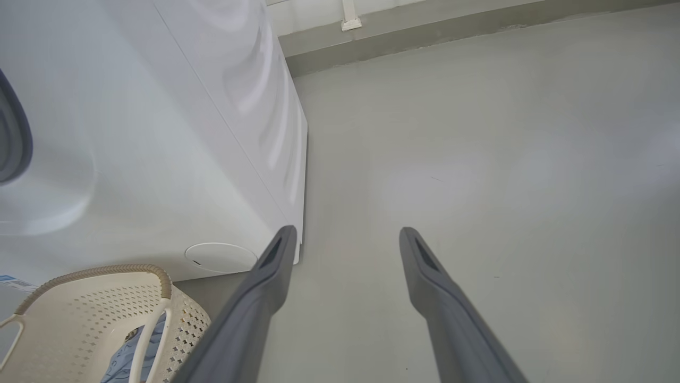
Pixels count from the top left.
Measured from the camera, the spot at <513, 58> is 74.6 centimeters away.
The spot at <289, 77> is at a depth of 61.0 centimeters.
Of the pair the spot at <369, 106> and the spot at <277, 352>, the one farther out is the spot at <369, 106>.
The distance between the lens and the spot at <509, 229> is 44.2 centimeters.
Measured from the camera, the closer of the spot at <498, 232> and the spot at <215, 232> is the spot at <215, 232>.
